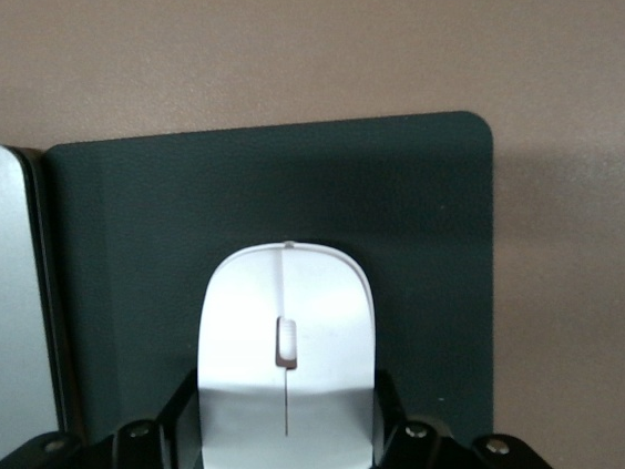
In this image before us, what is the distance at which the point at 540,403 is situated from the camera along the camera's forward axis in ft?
0.532

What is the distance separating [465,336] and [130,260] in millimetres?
127

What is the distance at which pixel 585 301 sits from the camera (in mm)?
156

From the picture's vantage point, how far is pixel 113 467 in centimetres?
9.6

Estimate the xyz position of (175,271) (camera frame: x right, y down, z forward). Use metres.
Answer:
(-0.050, 0.013, 0.158)

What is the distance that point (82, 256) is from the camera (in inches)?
6.22

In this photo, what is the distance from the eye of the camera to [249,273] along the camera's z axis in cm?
14.2

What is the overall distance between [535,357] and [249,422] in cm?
10.8

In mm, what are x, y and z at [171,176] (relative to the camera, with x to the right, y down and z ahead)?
(-50, -20, 153)

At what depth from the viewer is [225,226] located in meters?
0.155

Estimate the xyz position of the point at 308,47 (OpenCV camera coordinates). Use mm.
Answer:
(-1, -63, 146)

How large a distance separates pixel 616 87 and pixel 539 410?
121 millimetres

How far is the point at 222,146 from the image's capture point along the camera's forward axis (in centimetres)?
15.1

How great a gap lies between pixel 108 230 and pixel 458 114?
0.131m

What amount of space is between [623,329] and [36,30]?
0.236m

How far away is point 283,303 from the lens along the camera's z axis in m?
0.141

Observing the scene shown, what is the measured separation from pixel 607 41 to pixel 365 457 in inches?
6.44

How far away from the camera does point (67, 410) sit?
0.158 meters
